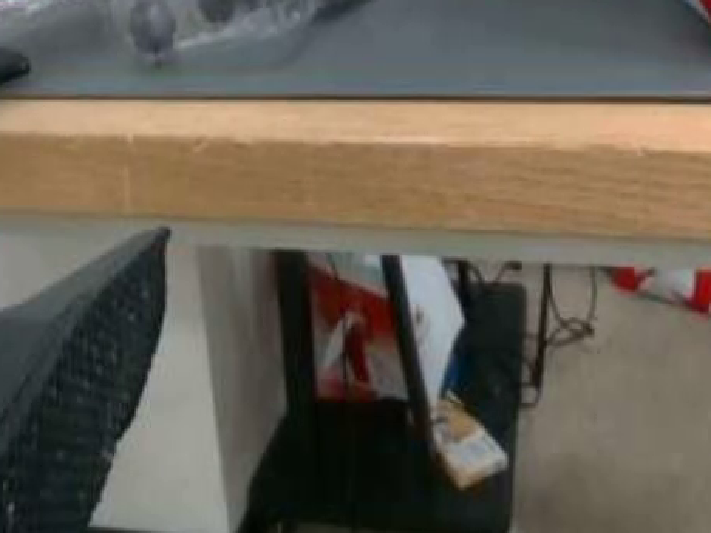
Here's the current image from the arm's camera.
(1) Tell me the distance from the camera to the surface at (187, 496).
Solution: approximately 120.4 centimetres
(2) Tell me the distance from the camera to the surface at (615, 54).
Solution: approximately 28.7 centimetres
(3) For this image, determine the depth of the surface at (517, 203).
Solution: approximately 22.0 centimetres
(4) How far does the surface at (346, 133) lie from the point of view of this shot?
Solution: approximately 23.5 centimetres
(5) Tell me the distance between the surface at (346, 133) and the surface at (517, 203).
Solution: approximately 5.6 centimetres
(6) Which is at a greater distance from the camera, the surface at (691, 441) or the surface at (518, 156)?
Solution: the surface at (691, 441)
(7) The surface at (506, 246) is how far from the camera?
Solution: approximately 22.8 centimetres
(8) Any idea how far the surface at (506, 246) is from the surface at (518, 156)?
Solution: approximately 2.3 centimetres
